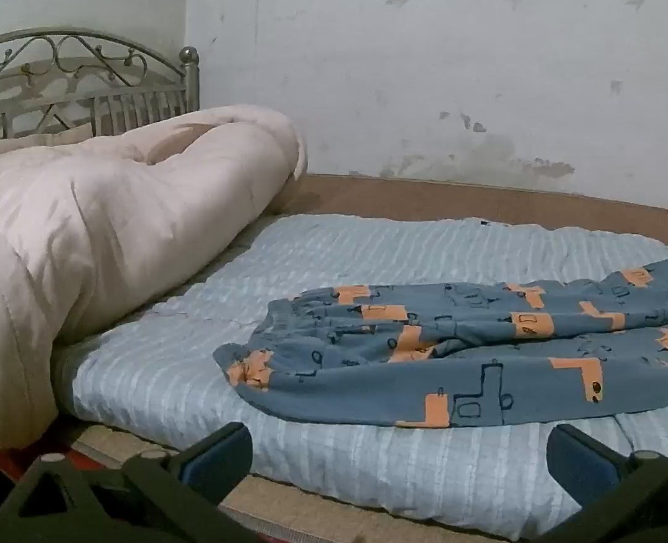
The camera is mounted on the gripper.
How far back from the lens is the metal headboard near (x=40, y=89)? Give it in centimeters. Maybe 120.2 centimeters.
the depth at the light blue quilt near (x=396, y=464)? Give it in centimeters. I'd say 26.5 centimeters.
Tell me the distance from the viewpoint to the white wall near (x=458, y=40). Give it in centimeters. Estimated at 142.7 centimeters.
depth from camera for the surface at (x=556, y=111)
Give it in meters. That's 1.371 meters.
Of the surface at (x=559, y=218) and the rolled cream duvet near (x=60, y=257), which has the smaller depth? The rolled cream duvet near (x=60, y=257) is closest.
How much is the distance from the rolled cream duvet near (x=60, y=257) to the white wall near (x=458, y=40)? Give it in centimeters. Approximately 147.1 centimeters.
